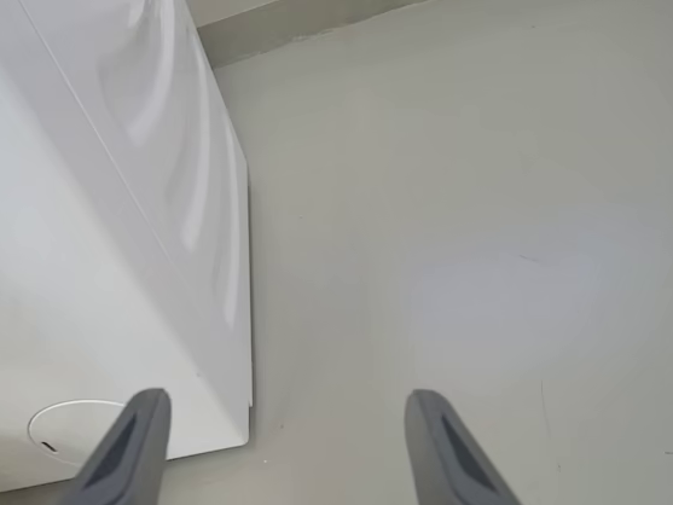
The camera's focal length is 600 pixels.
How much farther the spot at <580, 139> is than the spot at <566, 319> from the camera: 15.7 cm.
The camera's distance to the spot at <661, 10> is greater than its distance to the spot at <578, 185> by 18.3 cm.
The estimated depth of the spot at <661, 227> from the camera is 57.7 cm.
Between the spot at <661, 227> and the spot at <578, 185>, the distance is 9.3 cm.
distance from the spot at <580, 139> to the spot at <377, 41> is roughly 39.2 cm
